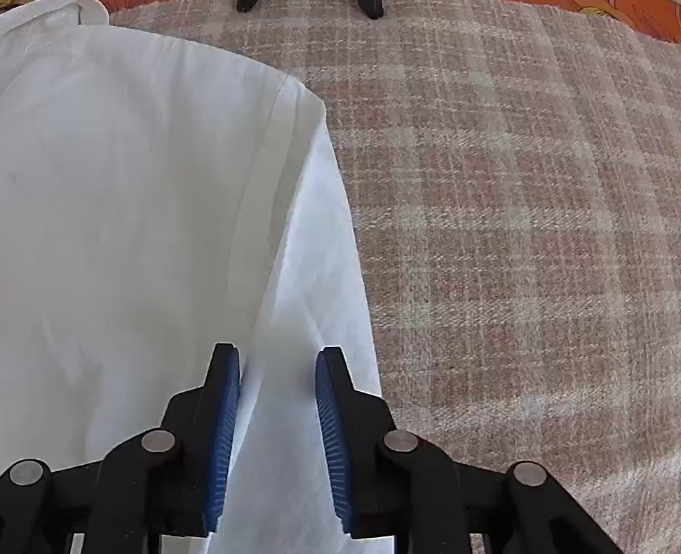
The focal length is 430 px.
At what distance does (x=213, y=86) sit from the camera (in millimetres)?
165

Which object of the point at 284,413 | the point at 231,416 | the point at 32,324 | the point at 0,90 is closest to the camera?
the point at 231,416

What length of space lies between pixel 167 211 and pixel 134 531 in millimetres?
129

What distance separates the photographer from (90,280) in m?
0.150

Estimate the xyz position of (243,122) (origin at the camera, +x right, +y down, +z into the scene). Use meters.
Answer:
(-0.037, -0.061, 0.161)

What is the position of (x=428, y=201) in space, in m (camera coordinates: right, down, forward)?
(0.034, -0.028, 0.162)

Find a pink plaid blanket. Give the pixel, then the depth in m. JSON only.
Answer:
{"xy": [549, 227], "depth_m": 0.161}

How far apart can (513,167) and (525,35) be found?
0.300 ft

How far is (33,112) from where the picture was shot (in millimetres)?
167

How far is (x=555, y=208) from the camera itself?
163 mm

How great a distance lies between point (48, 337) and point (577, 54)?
0.960 ft

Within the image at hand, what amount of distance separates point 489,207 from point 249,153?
9.6 centimetres

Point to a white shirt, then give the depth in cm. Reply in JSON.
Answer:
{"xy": [58, 227], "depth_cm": 15.7}

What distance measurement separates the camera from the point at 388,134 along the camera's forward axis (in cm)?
17.2

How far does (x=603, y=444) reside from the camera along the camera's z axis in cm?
13.5

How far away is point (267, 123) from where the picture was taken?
16.0cm

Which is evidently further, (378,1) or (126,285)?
(378,1)

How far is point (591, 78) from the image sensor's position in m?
0.186

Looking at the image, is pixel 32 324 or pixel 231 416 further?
pixel 32 324
